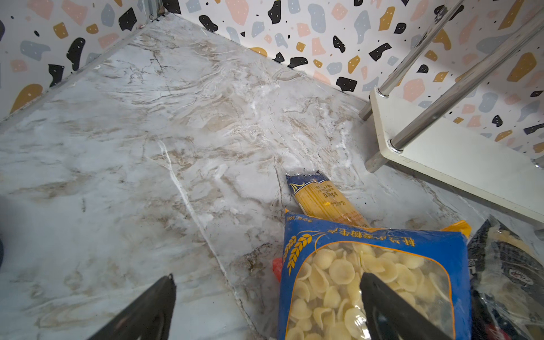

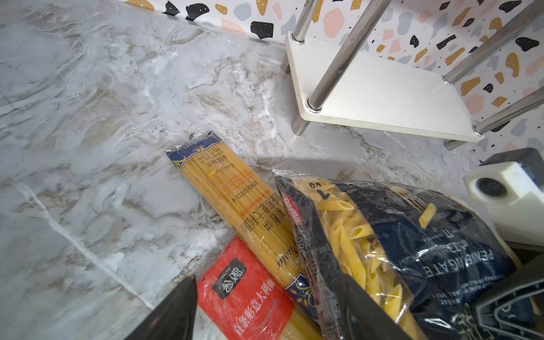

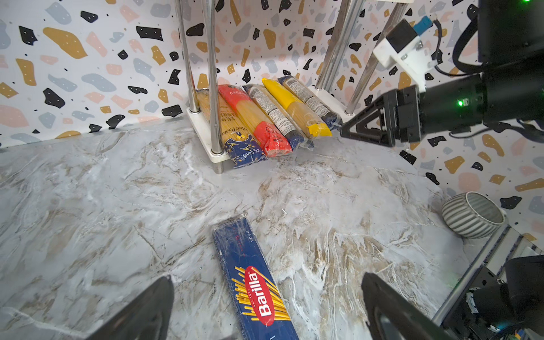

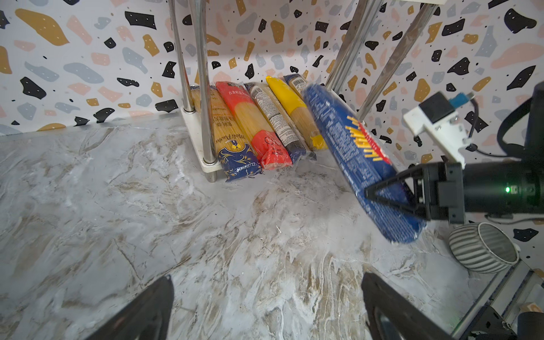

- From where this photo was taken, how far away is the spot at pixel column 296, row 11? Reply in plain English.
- Judging by eye, the spot at pixel column 296, row 11 is 0.536 metres from the camera.
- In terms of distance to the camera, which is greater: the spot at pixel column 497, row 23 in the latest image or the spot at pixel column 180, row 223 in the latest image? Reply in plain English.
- For the spot at pixel column 497, row 23 in the latest image versus the spot at pixel column 180, row 223 in the latest image, the deeper object is the spot at pixel column 497, row 23 in the latest image.
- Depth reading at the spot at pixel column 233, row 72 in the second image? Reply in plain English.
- The camera sees the spot at pixel column 233, row 72 in the second image at a depth of 0.383 metres.
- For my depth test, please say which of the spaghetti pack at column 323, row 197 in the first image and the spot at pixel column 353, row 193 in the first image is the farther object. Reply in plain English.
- Depth comparison of the spaghetti pack at column 323, row 197 in the first image and the spot at pixel column 353, row 193 in the first image: the farther is the spot at pixel column 353, row 193 in the first image.
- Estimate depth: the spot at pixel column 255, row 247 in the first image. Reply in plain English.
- The spot at pixel column 255, row 247 in the first image sits 0.248 metres from the camera.
